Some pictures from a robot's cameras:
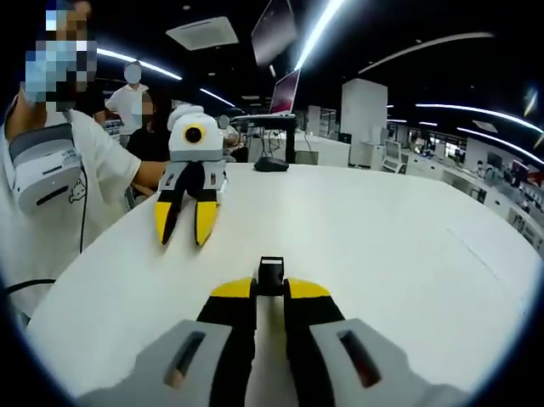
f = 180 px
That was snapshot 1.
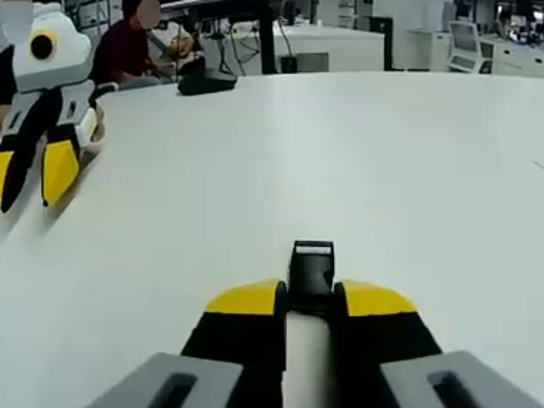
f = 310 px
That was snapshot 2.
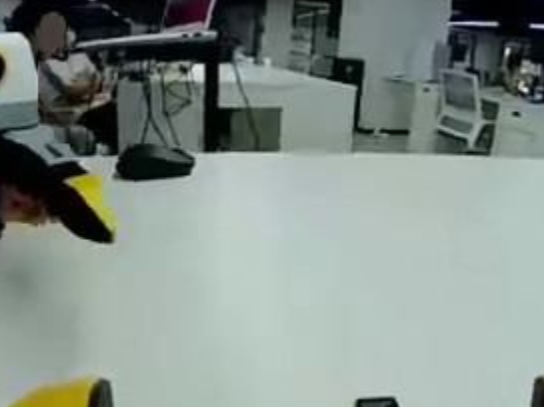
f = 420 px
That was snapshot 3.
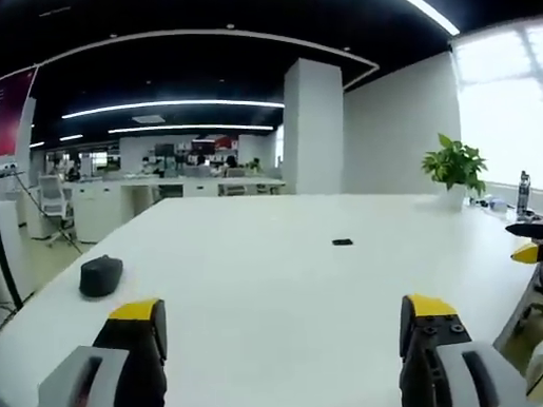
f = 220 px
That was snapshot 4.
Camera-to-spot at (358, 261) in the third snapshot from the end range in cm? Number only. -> 15.6
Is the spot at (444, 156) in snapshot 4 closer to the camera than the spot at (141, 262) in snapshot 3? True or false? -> False
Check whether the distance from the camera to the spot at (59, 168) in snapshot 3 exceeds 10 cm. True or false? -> True
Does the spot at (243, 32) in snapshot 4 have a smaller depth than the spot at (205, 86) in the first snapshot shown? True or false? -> True
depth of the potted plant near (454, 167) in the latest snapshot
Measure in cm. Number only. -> 78.3
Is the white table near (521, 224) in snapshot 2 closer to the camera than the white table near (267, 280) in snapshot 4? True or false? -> True
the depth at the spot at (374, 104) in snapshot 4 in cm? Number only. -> 304.3
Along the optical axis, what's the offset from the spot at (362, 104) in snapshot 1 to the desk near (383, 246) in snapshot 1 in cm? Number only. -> -356.9
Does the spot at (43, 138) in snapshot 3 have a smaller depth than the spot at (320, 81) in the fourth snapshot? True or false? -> True
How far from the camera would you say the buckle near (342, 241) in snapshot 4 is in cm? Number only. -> 44.0
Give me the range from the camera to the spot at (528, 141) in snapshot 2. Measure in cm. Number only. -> 25.4
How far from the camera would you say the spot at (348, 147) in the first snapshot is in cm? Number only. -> 189.2
